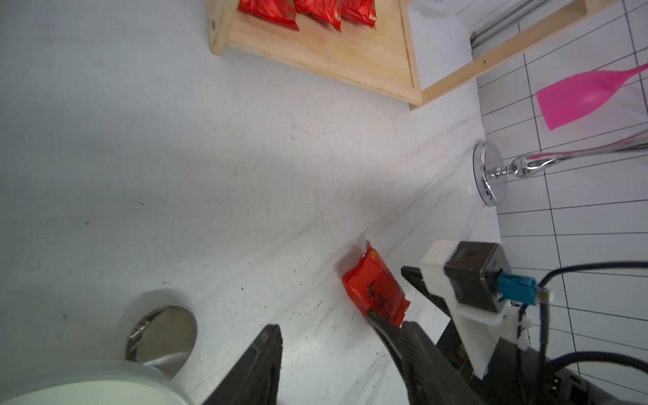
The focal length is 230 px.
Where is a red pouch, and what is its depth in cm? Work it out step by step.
Location: (374, 291)
Endpoints: (354, 303), (393, 277)
Size in the image = √((393 − 354)² + (303 − 277)²) = 47 px
Actual size ≈ 5.3 cm
Distance = focal length × actual size / size in the image = 230 × 5.3 / 47 = 25.9 cm
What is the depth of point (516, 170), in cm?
50.9
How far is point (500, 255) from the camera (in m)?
0.169
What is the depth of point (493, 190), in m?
0.531
